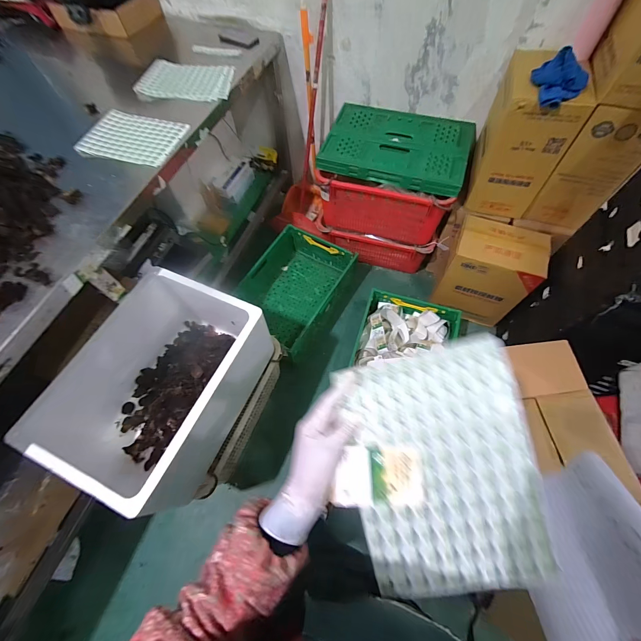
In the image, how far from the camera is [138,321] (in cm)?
98.6

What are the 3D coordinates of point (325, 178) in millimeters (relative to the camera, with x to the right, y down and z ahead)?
(23, -594, 1260)

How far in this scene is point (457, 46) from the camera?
43.19 inches

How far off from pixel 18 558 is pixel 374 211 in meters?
1.773

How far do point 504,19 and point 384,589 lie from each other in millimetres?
1577

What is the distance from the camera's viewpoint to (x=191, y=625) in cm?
29.8

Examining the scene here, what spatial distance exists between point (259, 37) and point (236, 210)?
27.52 inches

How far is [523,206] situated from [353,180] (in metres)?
0.668

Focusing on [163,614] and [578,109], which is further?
[578,109]

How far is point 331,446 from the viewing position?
0.351m

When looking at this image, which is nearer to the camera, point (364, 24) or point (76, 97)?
point (364, 24)

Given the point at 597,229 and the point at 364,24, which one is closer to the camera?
the point at 597,229

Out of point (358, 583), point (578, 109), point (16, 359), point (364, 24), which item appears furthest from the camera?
point (364, 24)

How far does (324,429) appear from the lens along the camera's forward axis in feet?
1.165

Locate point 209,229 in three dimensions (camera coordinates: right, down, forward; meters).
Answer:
(-0.569, -0.471, 1.546)

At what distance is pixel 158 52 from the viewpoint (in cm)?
130.0

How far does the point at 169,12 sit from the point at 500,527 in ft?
6.474

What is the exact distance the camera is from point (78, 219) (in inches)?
30.72

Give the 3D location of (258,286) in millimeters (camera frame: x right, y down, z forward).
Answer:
(-316, -169, 1517)

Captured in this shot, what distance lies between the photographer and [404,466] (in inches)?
13.39

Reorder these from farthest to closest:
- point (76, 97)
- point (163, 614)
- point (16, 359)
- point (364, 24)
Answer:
1. point (76, 97)
2. point (364, 24)
3. point (16, 359)
4. point (163, 614)

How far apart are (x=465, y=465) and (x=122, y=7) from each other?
1.816m

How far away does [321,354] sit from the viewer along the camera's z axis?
1.430 metres
